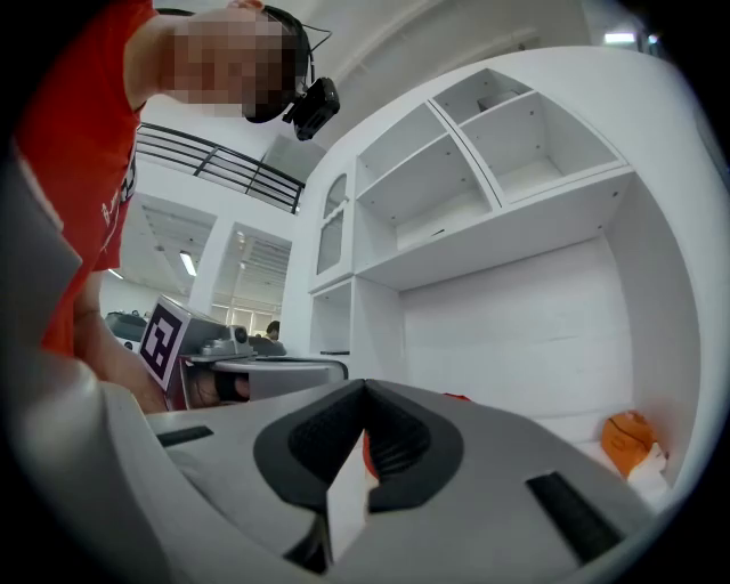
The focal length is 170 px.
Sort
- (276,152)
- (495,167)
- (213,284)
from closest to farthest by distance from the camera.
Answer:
(495,167), (213,284), (276,152)

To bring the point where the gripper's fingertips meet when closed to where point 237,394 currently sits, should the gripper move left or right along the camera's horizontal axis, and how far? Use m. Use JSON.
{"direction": "left", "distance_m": 0.096}

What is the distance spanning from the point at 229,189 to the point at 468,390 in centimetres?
274.4

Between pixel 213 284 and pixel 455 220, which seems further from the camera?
pixel 213 284

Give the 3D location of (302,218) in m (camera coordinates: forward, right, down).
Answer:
(1.976, -0.783, -0.895)

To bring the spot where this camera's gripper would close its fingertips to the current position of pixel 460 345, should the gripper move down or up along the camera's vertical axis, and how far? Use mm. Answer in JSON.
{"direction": "down", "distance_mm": 102}

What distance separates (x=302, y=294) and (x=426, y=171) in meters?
1.246

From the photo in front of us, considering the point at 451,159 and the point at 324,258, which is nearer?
the point at 451,159

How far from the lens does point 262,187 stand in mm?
2291

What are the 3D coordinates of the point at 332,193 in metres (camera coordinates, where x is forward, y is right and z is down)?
(0.753, -0.160, -0.464)

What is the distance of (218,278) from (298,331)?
3.552 ft

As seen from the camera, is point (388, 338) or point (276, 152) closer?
point (388, 338)

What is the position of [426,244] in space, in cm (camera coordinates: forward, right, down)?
(33.8, 12.3, -9.5)

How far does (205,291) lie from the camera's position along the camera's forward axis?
1.304m

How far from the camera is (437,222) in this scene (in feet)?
1.877

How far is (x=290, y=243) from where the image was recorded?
215.0 centimetres

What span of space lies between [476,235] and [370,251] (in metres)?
0.335

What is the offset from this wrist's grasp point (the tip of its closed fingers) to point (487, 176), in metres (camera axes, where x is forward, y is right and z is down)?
(0.153, 0.244, -0.277)

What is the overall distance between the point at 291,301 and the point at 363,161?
1.346 m

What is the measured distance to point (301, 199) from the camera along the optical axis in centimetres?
234.6

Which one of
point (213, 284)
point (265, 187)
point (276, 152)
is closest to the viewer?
point (213, 284)

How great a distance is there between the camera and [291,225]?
215.2cm

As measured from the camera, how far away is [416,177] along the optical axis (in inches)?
18.96

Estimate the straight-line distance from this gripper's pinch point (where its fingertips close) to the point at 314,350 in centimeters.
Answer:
56.3

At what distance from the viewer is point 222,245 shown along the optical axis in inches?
58.74

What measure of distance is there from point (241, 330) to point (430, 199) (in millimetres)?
658

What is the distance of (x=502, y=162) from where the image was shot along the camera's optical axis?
373mm
